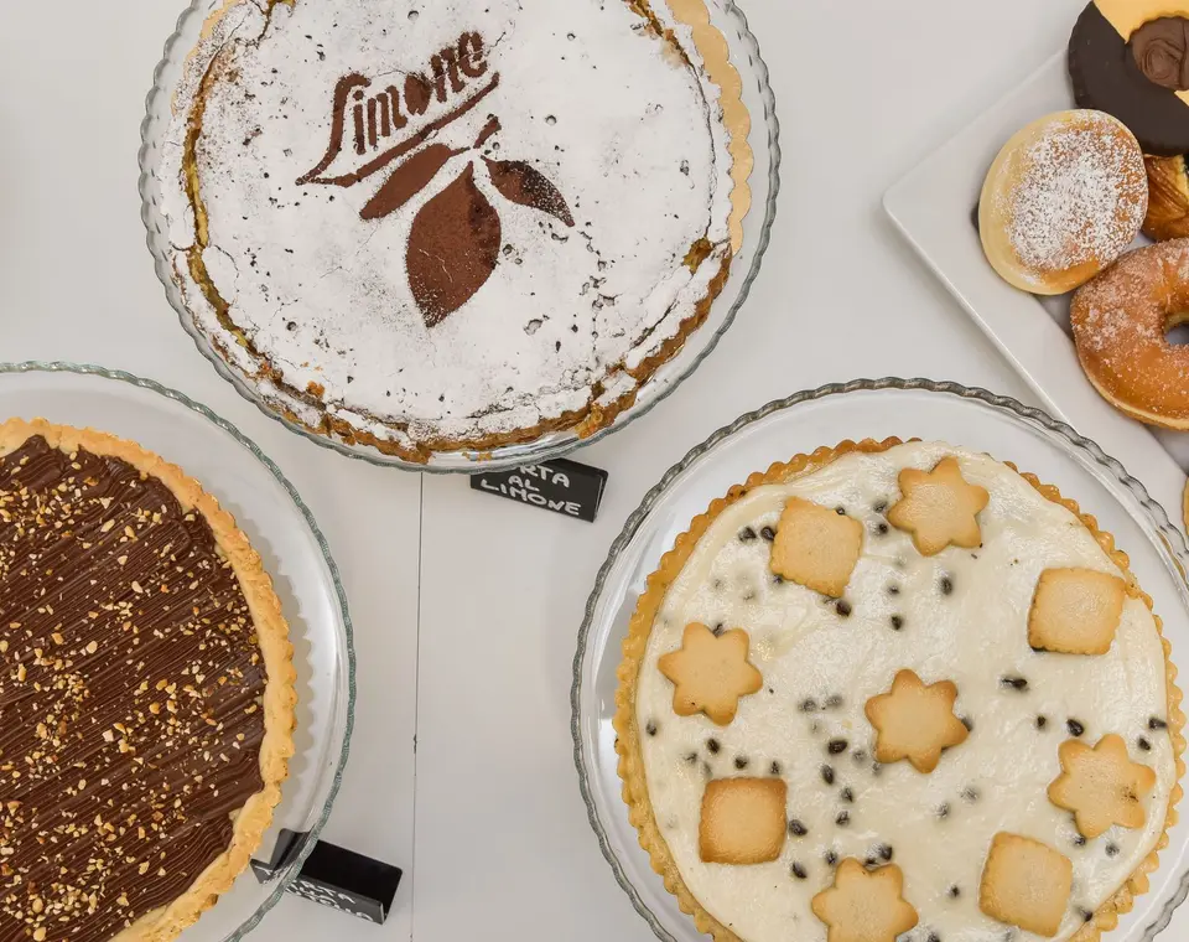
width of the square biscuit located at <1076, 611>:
4.3 cm.
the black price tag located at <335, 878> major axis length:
7.7 cm.
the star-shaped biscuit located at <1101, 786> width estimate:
5.0 cm.
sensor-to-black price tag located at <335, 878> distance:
74.1 cm.
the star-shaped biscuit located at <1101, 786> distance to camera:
65.1 cm.
